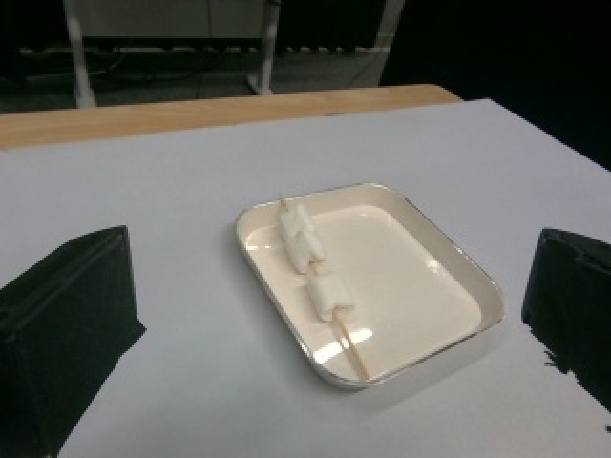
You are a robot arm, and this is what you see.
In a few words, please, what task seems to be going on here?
Possibly picking up a marshmallow skewer
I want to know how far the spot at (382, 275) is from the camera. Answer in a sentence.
Seen from the camera, the spot at (382, 275) lies at a depth of 29.7 cm.
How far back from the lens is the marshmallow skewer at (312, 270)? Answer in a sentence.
Measured from the camera, the marshmallow skewer at (312, 270) is 28.8 cm away.
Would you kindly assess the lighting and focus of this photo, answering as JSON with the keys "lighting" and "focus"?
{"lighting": "fairly dim indoor light, with bright reflections on the shiny surface and a dark background", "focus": "slightly soft, but the main objects are recognisable"}
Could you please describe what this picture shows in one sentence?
A skewer of white marshmallows lies in a shallow cream-coloured tray on a white-covered table, with dark gripper jaws visible at the left and right edges.
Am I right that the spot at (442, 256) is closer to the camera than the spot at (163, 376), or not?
No
